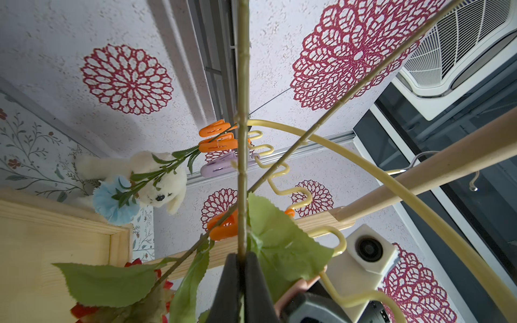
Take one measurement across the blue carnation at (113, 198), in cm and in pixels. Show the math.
True size: about 8.6 cm
Edges: (105, 181), (125, 223)
Size in pixels = sqrt((125 - 105)^2 + (223 - 181)^2) = 47 px
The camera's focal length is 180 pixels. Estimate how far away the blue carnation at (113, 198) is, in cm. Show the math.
Distance from the camera = focal length * true size / size in pixels = 180 * 8.6 / 47 = 32.9 cm
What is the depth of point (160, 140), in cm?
57.7
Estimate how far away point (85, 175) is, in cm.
40.5
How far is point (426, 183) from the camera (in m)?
0.208
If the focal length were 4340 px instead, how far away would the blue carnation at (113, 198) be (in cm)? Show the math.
Distance from the camera = focal length * true size / size in pixels = 4340 * 8.6 / 47 = 794.1 cm
